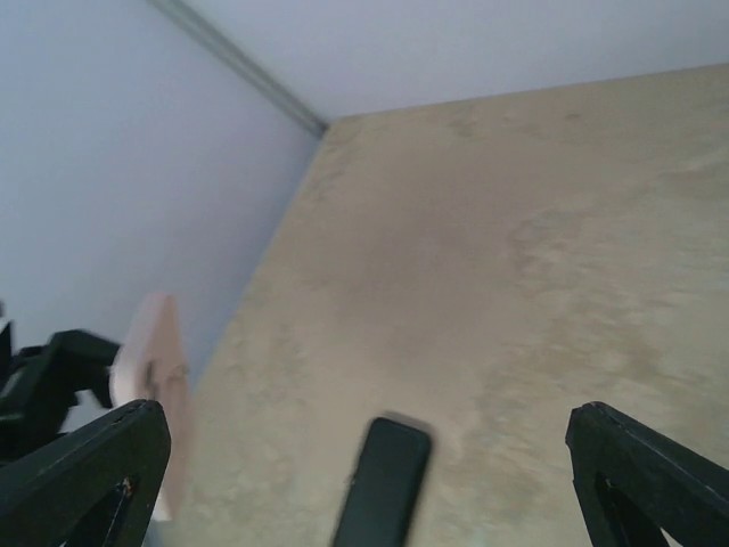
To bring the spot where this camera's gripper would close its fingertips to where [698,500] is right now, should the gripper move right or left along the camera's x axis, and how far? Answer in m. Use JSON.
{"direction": "right", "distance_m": 0.044}

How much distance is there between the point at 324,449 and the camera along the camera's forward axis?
48.0cm

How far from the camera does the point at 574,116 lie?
1.450 feet

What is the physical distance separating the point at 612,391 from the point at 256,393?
0.443 m

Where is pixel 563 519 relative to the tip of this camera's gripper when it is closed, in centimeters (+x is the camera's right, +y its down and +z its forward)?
(13.6, 13.7, 20.8)

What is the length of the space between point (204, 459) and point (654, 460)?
0.664 meters

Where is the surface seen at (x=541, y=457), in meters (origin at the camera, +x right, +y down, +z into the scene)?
(0.132, 0.139, 0.330)

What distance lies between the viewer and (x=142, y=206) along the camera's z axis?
0.679m

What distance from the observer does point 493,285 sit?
42.4cm

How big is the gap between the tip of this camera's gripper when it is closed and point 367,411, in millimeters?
384

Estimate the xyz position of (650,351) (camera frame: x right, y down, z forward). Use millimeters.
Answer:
(201, 57, 311)

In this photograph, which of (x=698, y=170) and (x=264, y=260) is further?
(x=264, y=260)

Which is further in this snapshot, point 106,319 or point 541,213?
point 106,319

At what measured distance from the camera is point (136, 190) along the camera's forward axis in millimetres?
670

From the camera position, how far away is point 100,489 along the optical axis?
2.89 inches

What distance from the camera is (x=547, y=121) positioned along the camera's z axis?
462 millimetres

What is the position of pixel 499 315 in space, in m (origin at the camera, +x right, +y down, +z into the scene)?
(0.122, 0.040, 0.405)

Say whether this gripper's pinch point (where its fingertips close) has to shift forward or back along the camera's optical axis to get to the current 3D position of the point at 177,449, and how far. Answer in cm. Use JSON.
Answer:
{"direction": "forward", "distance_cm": 19.0}

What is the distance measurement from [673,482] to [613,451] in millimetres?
15

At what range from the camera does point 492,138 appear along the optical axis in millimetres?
506

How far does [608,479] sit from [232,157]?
75.5 centimetres

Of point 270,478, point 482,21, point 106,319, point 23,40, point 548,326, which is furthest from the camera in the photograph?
point 106,319

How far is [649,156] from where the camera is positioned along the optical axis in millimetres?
371

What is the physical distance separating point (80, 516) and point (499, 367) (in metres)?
0.356

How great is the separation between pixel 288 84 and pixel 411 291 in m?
0.464

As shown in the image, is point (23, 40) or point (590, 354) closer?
point (590, 354)

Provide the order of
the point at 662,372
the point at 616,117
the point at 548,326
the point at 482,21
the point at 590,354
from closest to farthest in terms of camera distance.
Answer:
1. the point at 662,372
2. the point at 590,354
3. the point at 548,326
4. the point at 616,117
5. the point at 482,21
